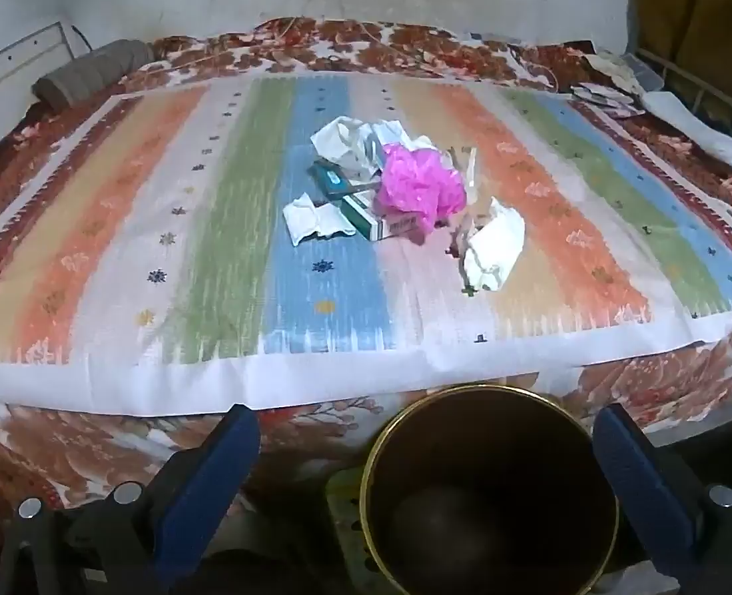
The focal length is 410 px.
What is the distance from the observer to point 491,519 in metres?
0.45

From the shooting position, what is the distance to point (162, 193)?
20.81 inches

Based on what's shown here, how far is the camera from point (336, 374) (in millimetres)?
363

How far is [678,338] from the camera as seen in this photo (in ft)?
1.31

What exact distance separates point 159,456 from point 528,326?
1.472ft

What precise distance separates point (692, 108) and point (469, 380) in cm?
131.5

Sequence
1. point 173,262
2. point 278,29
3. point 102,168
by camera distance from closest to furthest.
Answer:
point 173,262 < point 102,168 < point 278,29

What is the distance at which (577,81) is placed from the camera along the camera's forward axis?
106.0 centimetres

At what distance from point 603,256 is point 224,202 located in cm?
50.6

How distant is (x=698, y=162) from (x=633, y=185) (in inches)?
15.09

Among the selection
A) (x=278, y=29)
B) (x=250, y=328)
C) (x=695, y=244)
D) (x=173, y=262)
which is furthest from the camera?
(x=278, y=29)

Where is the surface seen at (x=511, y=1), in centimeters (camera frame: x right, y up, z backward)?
(46.4, 103.8, -108.5)

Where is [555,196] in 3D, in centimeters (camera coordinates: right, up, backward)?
(29.0, 15.8, -57.3)

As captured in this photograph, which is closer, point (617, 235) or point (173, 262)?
point (173, 262)

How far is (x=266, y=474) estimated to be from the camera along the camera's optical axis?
48.0 cm

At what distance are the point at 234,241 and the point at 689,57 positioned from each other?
58.16 inches

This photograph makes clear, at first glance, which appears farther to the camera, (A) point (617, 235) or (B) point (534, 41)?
(B) point (534, 41)

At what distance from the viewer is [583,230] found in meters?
0.51

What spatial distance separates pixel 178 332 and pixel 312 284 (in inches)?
5.69

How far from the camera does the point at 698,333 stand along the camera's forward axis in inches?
15.88

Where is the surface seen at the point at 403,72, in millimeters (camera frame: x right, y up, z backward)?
(84, 615, -996)

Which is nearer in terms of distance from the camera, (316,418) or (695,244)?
(316,418)

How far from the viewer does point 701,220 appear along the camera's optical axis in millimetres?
552
